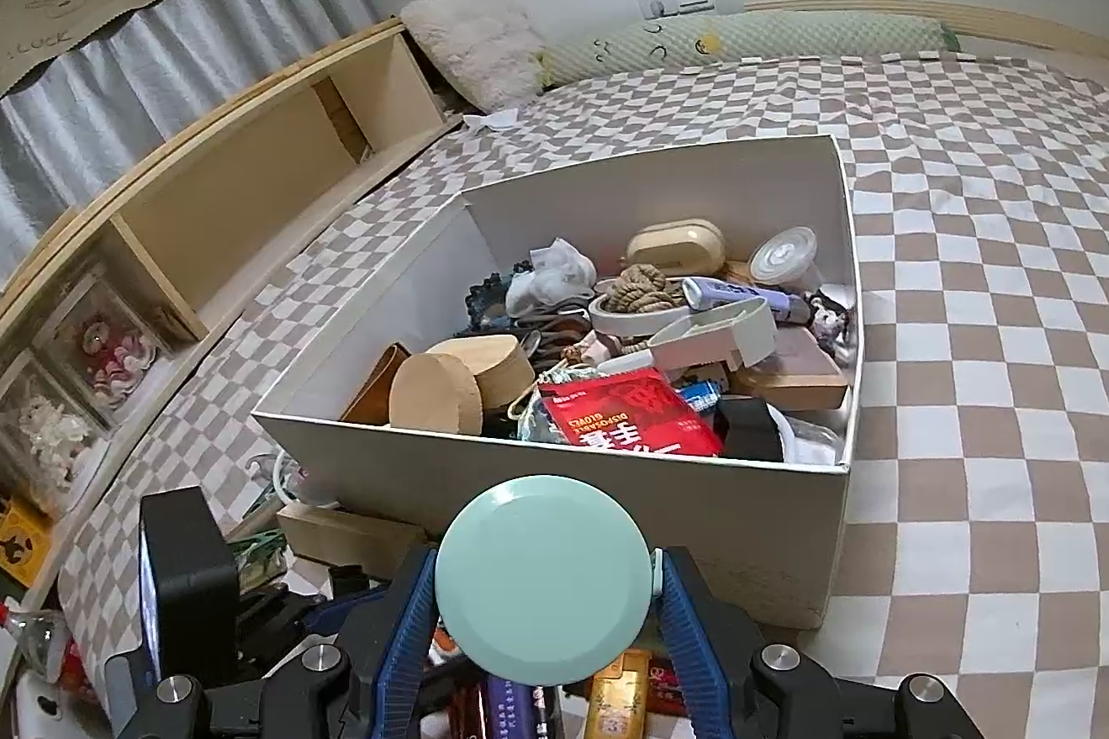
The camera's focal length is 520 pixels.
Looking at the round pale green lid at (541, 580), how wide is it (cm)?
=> About 4.8 cm across.
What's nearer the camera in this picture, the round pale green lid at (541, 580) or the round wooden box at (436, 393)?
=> the round pale green lid
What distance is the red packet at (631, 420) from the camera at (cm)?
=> Close to 21.6 cm.
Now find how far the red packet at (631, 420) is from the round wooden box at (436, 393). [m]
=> ~0.106 m
